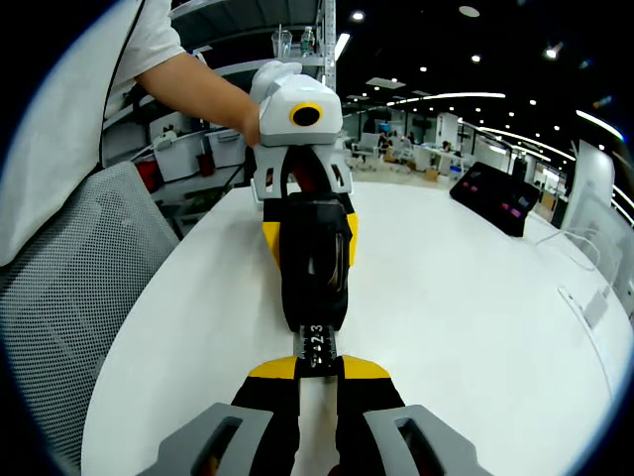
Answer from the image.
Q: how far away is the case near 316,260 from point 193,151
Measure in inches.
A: My estimate is 50.4 inches.
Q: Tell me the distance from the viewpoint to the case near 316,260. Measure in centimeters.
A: Roughly 13.3 centimeters from the viewpoint.
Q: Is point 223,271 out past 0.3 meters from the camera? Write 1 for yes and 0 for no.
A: 0
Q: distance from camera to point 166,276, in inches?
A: 7.9 inches, roughly.
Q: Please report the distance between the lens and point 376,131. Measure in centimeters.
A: About 462.6 centimeters.
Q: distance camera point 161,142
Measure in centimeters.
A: 87.4 centimeters or so.
